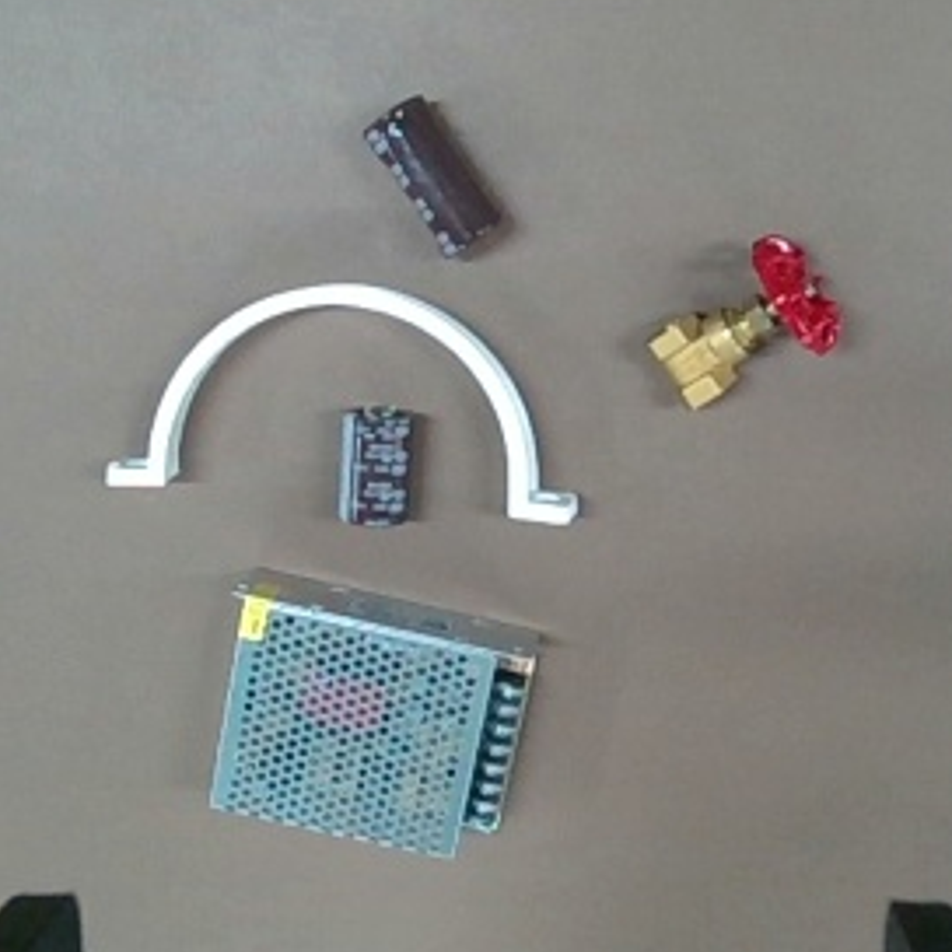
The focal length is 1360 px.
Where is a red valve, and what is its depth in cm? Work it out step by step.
Position in the image: (803, 306)
Endpoints: (764, 239), (828, 348)
Size in pixels = sqrt((828 - 764)^2 + (348 - 239)^2) = 126 px
Actual size ≈ 4.9 cm
Depth = focal length * actual size / size in pixels = 1360 * 4.9 / 126 = 52.9 cm
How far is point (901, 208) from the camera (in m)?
0.561
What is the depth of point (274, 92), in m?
0.562
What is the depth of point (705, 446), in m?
0.584
